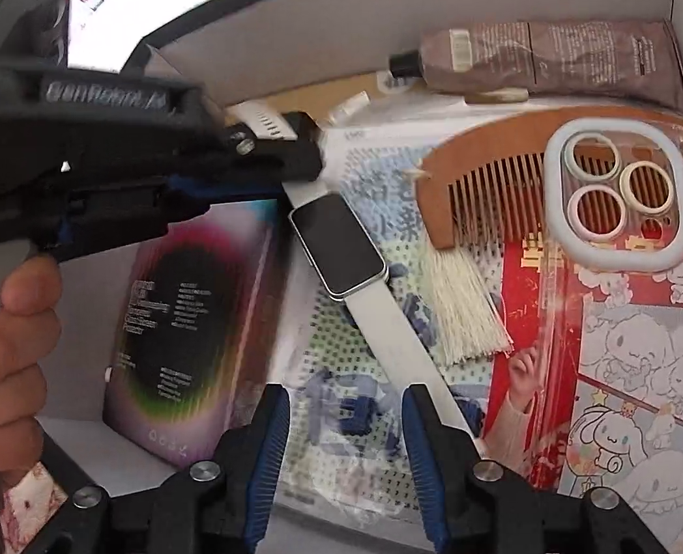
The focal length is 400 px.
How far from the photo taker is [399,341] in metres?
0.136

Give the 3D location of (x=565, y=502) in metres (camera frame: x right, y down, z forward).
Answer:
(0.049, 0.048, 0.067)

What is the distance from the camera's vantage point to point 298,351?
155mm

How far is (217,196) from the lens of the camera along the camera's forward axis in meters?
0.157

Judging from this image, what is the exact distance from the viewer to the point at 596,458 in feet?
0.283

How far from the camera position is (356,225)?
15.5cm

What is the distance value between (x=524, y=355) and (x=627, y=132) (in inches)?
3.17

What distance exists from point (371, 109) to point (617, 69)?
117 mm

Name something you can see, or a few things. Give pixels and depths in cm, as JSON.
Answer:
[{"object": "smartwatch", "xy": [341, 253], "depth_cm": 15.2}, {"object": "brown tube", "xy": [552, 56], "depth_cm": 13.4}]

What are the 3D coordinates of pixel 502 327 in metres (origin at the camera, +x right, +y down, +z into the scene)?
(0.051, 0.016, 0.120)

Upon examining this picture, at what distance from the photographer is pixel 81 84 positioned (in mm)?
77

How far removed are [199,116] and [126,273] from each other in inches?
5.83

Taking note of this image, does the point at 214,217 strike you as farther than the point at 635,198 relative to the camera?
Yes

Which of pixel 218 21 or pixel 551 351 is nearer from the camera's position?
pixel 551 351

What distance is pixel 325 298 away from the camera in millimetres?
158

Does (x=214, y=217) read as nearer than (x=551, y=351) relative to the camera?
No

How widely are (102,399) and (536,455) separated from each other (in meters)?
0.223

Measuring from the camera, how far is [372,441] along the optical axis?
0.431ft
